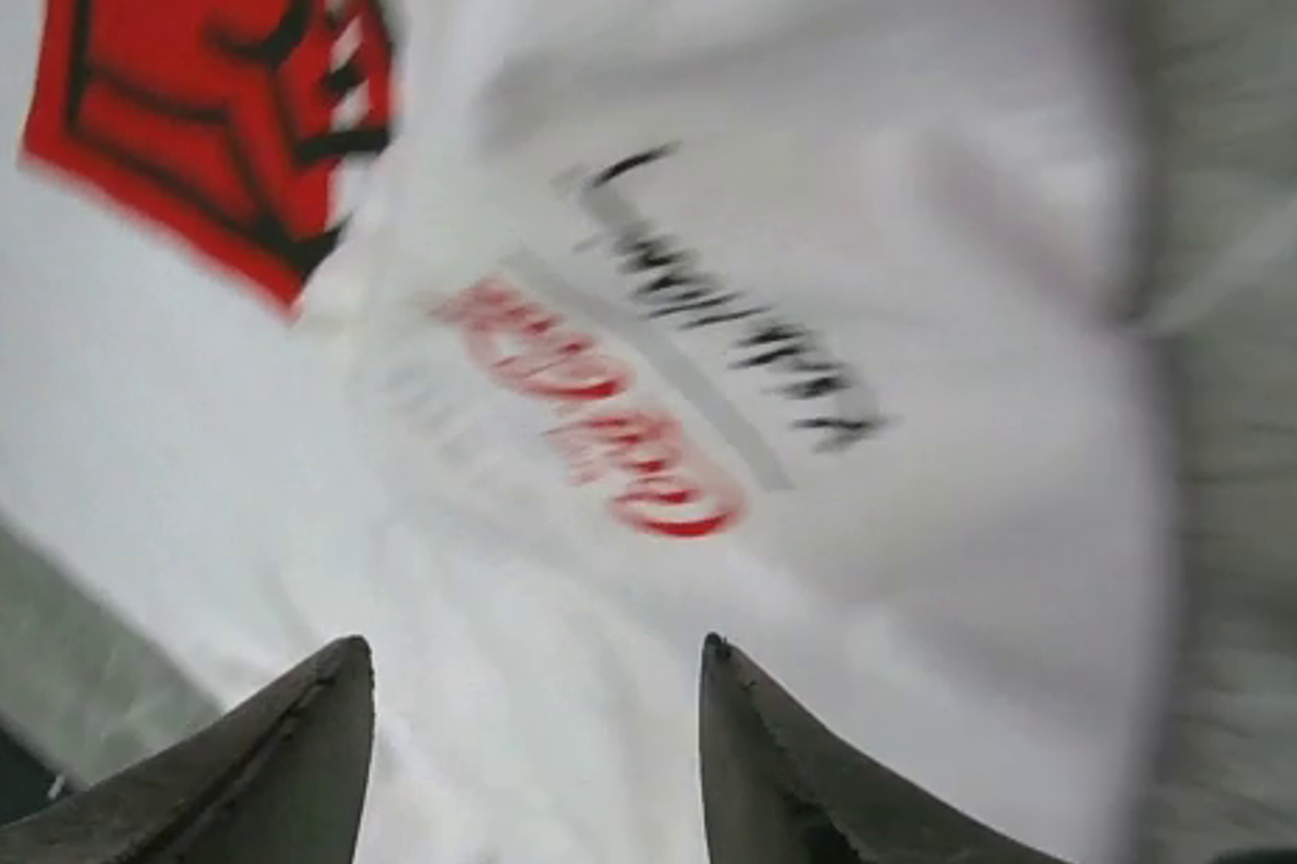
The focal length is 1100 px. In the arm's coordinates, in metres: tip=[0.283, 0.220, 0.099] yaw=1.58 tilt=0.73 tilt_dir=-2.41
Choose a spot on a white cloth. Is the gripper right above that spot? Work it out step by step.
White cloth: at (948, 32)
Where the gripper would land: (737, 517)
Gap right in the image: about 0.028 m
Gap up in the image: about 0.083 m
Image right, in the arm's axes = (cos(yaw), sin(yaw)) = (cos(1.58), sin(1.58)) = (-0.009, 1.000)
Image up, in the arm's axes = (-sin(yaw), cos(yaw)) = (-1.000, -0.009)
Move = gap right * image right + gap up * image up = 0.028 * (-0.009, 1.000) + 0.083 * (-1.000, -0.009) = (-0.083, 0.027) m
Target = tip + move = (0.283, 0.220) + (-0.083, 0.027) = (0.200, 0.247) m
Length of the move = sqrt((-0.083)^2 + 0.027^2) = 0.087 m
Lined up (within 0.02 m)? 0.087 >= 0.02, so no
